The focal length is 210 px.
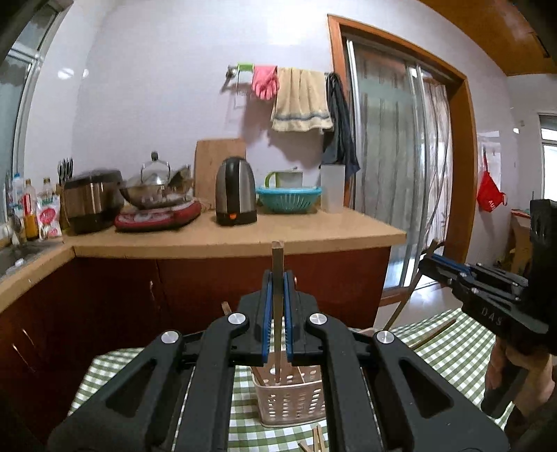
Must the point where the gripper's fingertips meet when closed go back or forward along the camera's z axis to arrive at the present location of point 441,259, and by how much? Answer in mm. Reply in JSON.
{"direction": "forward", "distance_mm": 29}

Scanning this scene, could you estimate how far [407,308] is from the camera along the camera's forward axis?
139.1 centimetres

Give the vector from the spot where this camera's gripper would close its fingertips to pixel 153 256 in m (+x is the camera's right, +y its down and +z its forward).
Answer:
(-0.346, 0.053, 0.392)

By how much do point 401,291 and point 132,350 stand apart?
72.86 inches

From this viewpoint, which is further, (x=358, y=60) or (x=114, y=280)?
(x=358, y=60)

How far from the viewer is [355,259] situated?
630 mm

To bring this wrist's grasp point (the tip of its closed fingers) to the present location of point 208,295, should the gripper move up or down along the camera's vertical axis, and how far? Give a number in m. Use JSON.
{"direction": "down", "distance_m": 0.175}

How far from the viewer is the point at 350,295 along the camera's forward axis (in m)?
0.665

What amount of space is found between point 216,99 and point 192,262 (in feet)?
2.846

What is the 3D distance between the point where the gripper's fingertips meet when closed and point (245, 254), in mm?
437

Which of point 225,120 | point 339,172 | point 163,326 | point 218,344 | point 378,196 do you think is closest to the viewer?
point 218,344

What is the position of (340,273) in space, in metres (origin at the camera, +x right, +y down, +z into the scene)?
(0.196, 0.151, 0.634)

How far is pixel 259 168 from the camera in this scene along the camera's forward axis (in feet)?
3.540

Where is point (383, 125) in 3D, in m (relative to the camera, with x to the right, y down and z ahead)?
(0.813, -0.760, 1.377)

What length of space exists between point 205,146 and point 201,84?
376mm

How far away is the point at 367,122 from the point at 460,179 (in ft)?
3.710

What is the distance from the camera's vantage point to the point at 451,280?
139mm

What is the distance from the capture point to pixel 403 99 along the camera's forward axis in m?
1.329

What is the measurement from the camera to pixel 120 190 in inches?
25.06

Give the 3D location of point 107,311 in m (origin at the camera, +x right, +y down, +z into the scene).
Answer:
(-0.627, 0.321, 0.552)

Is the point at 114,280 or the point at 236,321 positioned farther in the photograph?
the point at 114,280

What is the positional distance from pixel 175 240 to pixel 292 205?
482 millimetres

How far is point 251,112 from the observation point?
100.6 cm

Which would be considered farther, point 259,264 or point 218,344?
point 259,264

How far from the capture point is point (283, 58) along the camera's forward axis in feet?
3.102

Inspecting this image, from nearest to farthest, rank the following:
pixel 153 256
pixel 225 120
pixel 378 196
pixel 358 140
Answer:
1. pixel 153 256
2. pixel 225 120
3. pixel 358 140
4. pixel 378 196

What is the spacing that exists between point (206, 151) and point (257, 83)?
1.380 ft
